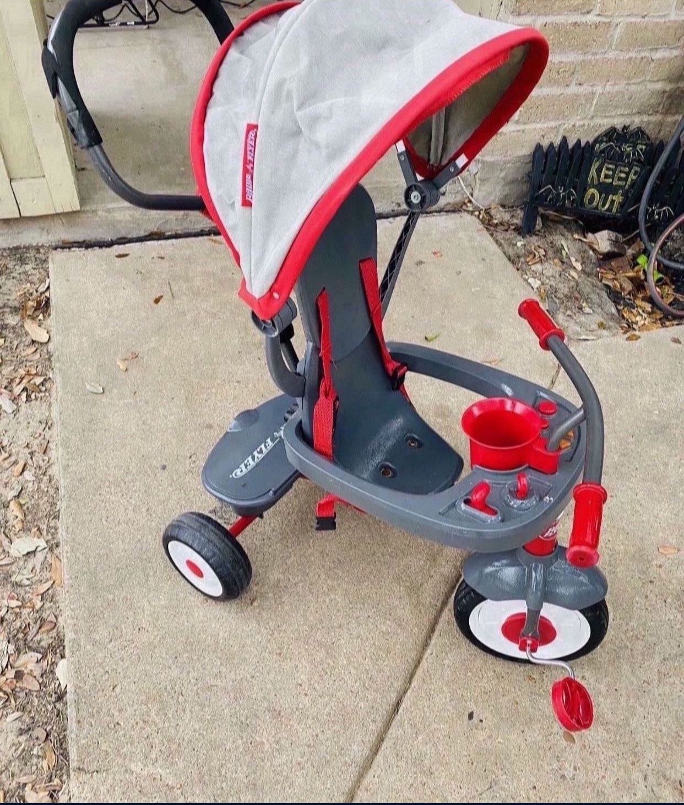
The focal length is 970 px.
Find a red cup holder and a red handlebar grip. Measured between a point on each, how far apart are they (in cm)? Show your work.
Red cup holder: pixel (507, 435), depth ≈ 139.5 cm
Red handlebar grip: pixel (586, 525), depth ≈ 112.2 cm
Difference across the image ≈ 10.4 cm
Depth difference = 139.5 - 112.2 = 27.3 cm
Straight-line distance = √(difference across the image² + depth difference²) = √(10.4² + 27.3²) = 29.2 cm
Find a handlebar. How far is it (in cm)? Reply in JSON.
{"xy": [595, 439], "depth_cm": 120.3}
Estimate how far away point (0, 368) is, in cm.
200.7
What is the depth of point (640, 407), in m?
1.949
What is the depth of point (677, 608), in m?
1.596
